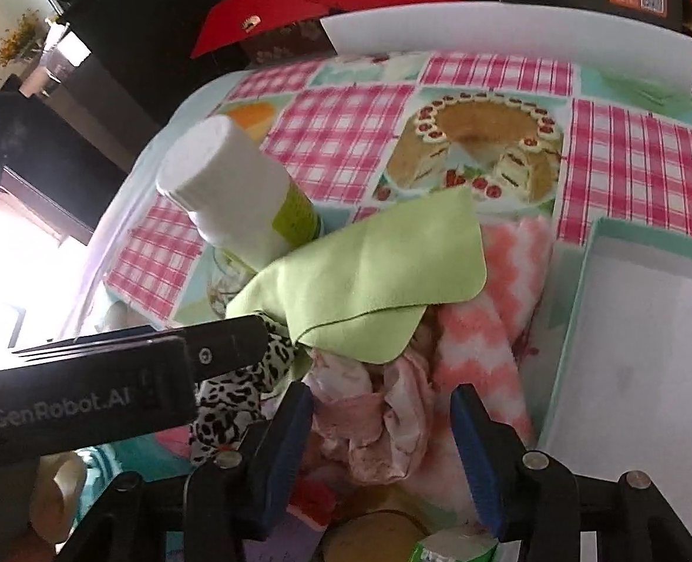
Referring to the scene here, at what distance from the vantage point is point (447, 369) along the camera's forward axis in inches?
4.62

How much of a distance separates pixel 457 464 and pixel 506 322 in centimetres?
5.8

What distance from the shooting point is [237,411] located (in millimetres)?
146

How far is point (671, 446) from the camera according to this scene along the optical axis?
0.097 metres

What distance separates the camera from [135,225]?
341mm

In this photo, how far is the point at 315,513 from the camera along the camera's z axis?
0.119 metres

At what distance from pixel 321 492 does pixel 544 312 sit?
13.0 centimetres

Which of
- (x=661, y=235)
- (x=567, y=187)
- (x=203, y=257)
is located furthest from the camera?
(x=203, y=257)

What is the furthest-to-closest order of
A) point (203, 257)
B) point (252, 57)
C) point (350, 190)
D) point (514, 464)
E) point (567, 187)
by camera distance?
point (252, 57) > point (203, 257) > point (350, 190) > point (567, 187) > point (514, 464)

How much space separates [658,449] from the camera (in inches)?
3.95

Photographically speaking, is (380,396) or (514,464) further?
(380,396)

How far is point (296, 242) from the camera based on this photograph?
0.200m

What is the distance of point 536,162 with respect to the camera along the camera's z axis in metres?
0.191

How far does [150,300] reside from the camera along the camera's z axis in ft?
0.912

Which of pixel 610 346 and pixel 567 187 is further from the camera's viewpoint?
pixel 567 187

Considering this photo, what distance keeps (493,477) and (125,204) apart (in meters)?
0.456

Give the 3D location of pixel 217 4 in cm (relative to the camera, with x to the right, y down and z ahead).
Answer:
(-25.0, -50.8, 49.0)

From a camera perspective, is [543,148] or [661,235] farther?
[543,148]

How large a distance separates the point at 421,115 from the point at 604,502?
0.257 metres

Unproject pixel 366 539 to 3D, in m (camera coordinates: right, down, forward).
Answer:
(0.006, 0.112, 0.127)

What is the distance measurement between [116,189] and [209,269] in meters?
0.557

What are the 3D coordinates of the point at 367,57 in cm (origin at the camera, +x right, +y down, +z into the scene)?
(1.6, -22.1, 30.7)

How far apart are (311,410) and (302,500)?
4.4cm
